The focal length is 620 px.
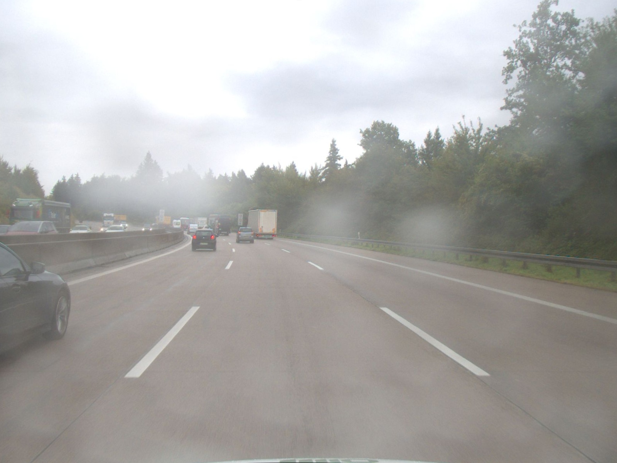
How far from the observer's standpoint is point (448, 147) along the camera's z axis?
52805mm

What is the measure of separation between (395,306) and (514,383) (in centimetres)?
657

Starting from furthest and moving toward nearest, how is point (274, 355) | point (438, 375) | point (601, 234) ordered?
point (601, 234) > point (274, 355) > point (438, 375)

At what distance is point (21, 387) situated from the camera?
5971mm

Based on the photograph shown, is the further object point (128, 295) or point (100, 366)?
point (128, 295)

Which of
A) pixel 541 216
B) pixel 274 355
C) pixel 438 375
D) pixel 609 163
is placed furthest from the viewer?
pixel 541 216

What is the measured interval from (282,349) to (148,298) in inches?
263

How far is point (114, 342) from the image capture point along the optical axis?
829 cm

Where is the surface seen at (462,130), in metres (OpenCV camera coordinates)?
(12.57, -7.86, 50.92)

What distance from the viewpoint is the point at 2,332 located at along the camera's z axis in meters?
6.64

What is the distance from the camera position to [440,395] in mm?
5874

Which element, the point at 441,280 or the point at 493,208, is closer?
the point at 441,280

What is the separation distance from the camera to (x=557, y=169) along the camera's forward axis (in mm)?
36005

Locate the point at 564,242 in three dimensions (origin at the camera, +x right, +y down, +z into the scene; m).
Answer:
(11.55, 0.49, 28.33)

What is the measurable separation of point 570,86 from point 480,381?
2496cm

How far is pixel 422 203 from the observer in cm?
6326

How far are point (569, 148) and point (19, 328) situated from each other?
26427mm

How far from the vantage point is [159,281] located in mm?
18034

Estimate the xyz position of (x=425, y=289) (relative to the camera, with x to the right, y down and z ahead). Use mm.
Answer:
(3112, 1461, 16628)

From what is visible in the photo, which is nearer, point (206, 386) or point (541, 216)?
point (206, 386)

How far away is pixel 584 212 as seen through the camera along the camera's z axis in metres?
27.7

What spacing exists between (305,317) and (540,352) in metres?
4.32

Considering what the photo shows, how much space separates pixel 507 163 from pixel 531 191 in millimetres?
4612
